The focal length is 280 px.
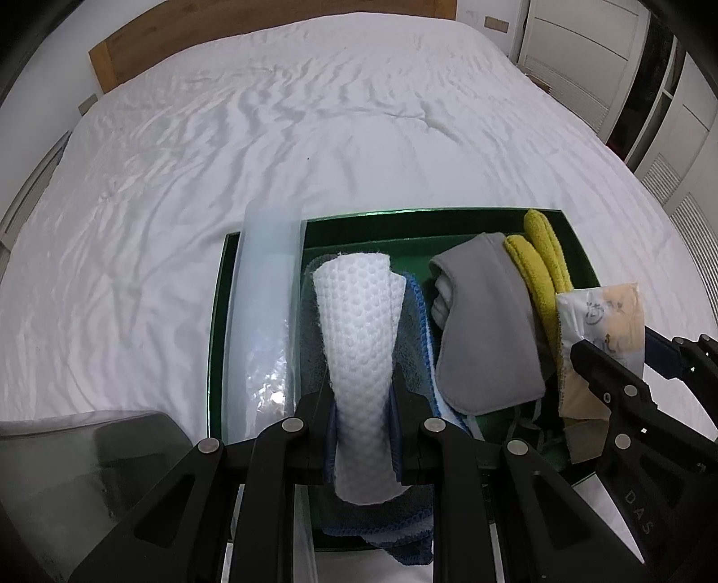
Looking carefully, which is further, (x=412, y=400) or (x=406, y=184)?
(x=406, y=184)

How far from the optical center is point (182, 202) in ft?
0.709

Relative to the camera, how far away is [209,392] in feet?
0.431

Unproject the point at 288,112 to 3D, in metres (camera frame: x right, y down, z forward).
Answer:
(-0.095, -0.255, 0.291)

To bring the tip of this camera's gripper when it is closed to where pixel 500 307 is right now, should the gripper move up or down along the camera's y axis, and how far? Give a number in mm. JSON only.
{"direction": "up", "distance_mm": 33}

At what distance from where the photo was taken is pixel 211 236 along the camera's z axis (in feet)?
0.635

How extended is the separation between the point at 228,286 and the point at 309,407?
110mm

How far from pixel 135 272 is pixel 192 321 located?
0.314 feet

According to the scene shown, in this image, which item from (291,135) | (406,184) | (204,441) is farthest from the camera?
(291,135)

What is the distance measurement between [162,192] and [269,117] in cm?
17.0

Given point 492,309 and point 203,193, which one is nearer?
point 492,309

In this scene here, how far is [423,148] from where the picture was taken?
242 millimetres

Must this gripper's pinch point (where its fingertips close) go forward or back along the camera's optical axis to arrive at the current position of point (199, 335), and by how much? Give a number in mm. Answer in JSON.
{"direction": "forward", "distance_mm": 28}

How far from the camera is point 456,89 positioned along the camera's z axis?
34.1 centimetres

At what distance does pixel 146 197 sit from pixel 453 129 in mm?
373

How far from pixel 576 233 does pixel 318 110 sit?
0.335m

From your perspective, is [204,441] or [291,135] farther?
[291,135]

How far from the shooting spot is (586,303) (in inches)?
4.55

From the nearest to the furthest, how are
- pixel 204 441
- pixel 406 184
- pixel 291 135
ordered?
pixel 204 441
pixel 406 184
pixel 291 135

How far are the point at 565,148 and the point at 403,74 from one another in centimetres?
31.0

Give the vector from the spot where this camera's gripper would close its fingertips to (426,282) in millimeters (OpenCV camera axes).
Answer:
(43, -48, 42)

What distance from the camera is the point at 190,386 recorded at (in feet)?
0.472

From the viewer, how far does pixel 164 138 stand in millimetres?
298

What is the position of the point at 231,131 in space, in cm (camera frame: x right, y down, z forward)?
(-16.7, -22.4, 27.6)

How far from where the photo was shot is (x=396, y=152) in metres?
0.238

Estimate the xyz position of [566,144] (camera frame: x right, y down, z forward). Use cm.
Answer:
(32.5, -25.0, 28.2)

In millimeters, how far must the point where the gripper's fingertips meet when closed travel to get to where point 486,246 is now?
101
